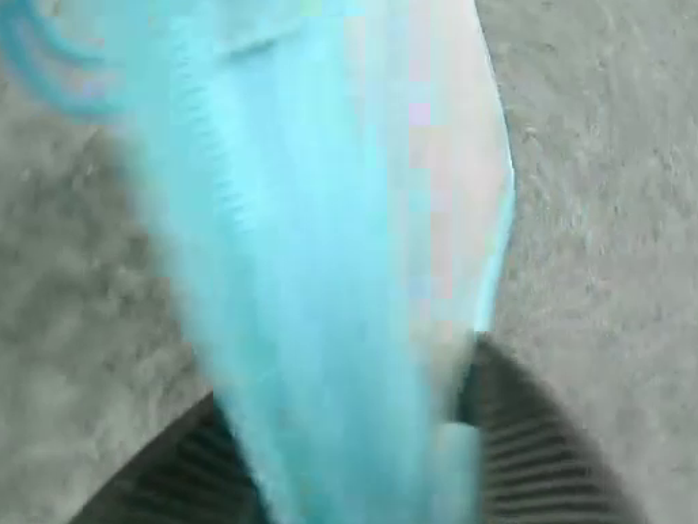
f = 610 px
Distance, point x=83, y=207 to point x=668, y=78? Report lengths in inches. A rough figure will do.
It comes to 12 inches.
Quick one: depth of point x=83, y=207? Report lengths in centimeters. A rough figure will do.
Its depth is about 19 centimeters.
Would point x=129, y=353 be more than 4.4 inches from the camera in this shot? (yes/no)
Yes
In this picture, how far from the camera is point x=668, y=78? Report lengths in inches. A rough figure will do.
About 13 inches from the camera.
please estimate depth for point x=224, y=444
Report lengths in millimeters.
The camera is 93 millimeters from point x=224, y=444.
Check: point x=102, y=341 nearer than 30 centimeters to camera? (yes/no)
Yes
